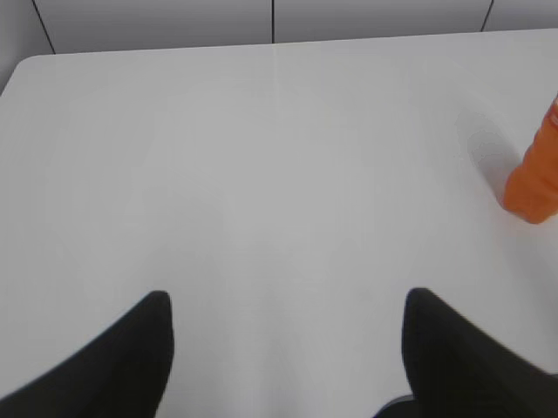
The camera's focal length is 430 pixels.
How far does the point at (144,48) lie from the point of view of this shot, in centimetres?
82.0
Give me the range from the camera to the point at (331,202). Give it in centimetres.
47.0
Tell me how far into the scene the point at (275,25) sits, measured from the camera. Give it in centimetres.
79.5
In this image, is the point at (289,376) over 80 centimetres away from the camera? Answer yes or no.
no
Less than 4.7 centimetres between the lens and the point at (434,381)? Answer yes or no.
no
